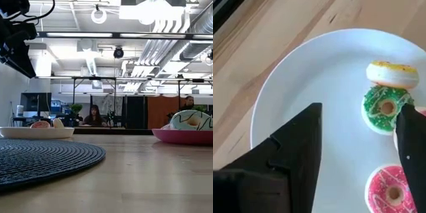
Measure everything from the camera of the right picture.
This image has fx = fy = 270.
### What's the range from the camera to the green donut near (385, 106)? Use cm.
26.7 centimetres

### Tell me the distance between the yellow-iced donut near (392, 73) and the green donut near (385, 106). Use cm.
3.4 centimetres

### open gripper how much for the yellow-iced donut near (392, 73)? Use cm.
2.2 centimetres

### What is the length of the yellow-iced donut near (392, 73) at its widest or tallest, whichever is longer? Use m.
0.052 metres

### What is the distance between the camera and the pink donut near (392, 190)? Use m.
0.237 metres

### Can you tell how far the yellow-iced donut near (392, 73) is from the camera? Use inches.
10.2 inches

